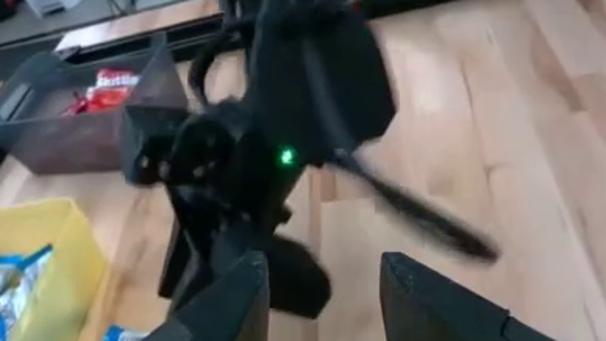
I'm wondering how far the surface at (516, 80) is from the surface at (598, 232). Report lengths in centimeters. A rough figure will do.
18 cm
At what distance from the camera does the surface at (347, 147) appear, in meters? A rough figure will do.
0.21 m
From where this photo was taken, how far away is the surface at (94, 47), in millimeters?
723 mm
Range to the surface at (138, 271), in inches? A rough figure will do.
17 in
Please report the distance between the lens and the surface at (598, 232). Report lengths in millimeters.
343 mm
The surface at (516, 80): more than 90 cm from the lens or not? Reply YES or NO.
NO
